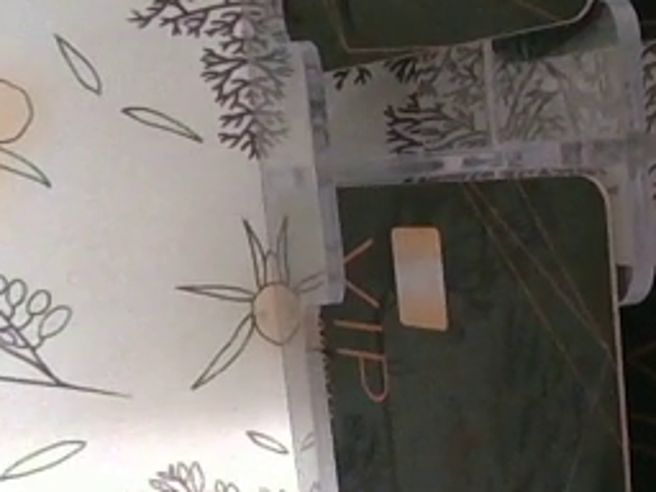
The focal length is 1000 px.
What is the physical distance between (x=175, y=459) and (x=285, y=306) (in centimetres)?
2.5

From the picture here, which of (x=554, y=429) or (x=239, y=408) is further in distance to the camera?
(x=239, y=408)

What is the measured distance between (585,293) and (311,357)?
52 mm

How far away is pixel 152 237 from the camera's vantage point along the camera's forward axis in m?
0.132

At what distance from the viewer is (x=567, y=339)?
0.090 metres

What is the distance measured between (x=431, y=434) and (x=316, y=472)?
0.033 meters

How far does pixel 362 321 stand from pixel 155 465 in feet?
0.123

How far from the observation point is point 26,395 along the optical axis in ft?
0.435

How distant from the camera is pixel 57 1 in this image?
129 millimetres

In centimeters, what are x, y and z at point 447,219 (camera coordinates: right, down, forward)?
(1.2, -0.3, 10.1)

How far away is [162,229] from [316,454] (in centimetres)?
3.6

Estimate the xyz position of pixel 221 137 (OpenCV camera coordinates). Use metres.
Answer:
(-0.013, -0.014, 0.131)

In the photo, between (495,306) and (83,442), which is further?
(83,442)

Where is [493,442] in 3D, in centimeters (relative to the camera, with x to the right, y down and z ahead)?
(1.7, 2.0, 9.9)

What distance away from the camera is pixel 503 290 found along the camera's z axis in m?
0.096

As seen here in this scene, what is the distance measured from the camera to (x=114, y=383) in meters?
0.133

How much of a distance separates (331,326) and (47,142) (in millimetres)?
42

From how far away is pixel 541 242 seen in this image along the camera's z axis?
0.091 meters

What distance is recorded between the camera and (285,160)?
0.433 feet

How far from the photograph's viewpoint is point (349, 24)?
0.116 m

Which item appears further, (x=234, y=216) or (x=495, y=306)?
(x=234, y=216)
